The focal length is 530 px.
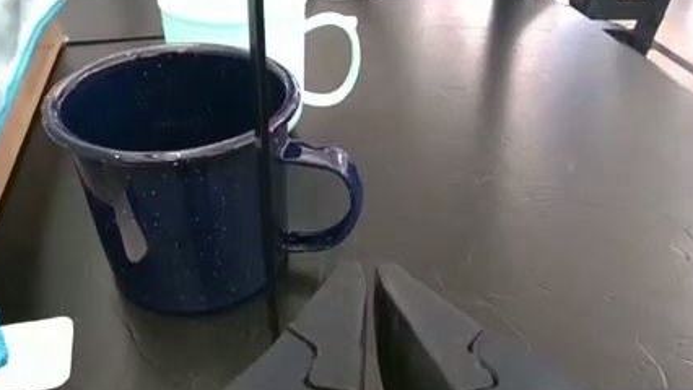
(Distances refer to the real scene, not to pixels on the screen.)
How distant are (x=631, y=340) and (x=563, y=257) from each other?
0.174ft

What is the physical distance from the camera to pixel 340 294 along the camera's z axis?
8.8 centimetres

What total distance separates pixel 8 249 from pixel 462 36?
1.395 ft

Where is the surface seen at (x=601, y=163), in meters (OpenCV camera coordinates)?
(0.166, -0.021, 0.352)

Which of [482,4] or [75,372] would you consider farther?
[482,4]

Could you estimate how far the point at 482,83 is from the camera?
17.20 inches

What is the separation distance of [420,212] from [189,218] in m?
0.14

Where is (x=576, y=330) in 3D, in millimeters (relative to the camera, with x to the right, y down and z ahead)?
(104, 62, 242)

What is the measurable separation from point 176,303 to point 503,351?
0.19 metres

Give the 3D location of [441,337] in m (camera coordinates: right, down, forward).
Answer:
(0.013, 0.019, 0.072)

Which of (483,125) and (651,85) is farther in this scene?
(651,85)

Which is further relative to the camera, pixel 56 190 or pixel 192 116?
pixel 56 190

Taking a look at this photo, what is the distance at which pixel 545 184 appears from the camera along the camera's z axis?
0.33 metres

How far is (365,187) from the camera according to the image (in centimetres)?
31.8

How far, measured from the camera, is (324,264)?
26.5 cm

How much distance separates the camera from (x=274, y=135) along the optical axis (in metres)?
0.21

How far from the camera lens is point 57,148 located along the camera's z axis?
1.080ft

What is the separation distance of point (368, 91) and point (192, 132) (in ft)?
0.59

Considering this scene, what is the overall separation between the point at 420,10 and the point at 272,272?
1.377ft

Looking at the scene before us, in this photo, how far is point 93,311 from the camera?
23.2 centimetres

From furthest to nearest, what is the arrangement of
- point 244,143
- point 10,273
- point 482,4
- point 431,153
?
point 482,4 → point 431,153 → point 10,273 → point 244,143

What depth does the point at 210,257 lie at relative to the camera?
0.21 m

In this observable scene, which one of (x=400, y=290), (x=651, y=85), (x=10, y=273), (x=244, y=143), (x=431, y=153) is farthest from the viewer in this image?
(x=651, y=85)
